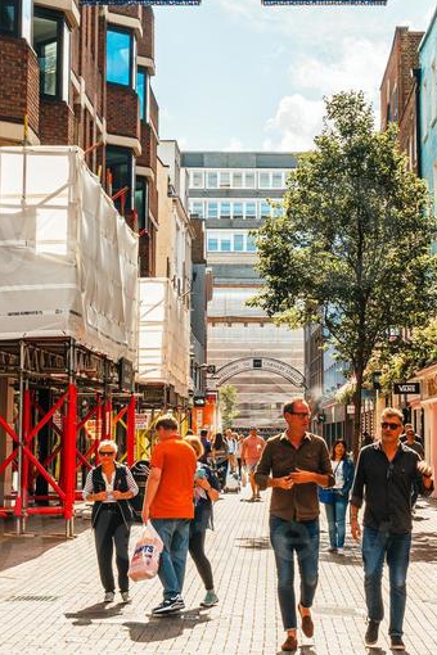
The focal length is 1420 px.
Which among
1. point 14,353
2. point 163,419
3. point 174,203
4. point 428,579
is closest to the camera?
point 163,419

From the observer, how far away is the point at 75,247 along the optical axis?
22419mm

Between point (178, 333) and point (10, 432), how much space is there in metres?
28.2

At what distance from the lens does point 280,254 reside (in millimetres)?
29968

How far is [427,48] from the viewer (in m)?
42.7

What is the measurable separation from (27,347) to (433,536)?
748 centimetres

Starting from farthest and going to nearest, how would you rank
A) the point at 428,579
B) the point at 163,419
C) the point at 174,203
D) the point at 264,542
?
the point at 174,203 → the point at 264,542 → the point at 428,579 → the point at 163,419

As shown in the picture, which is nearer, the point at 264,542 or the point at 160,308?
the point at 264,542

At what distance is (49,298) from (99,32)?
18.5 meters

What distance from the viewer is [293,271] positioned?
2989 centimetres

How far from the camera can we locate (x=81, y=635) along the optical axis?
449 inches

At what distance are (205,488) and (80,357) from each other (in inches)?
511

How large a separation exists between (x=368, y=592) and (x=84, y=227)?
1387 centimetres

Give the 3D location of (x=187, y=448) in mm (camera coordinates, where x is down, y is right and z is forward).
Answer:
(1034, -269, 12192)

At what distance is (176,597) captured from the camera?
12522 millimetres

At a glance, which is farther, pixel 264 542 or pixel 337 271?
pixel 337 271

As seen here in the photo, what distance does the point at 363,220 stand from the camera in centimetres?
3045

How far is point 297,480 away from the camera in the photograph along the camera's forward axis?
34.7 feet

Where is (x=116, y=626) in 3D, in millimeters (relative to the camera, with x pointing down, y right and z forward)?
(2474, -847, 11929)

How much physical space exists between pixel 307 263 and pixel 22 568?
14.4m

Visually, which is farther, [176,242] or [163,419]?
[176,242]

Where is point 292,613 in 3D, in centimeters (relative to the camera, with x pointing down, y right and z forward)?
(211, 55, 1063)

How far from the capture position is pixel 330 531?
1984 centimetres
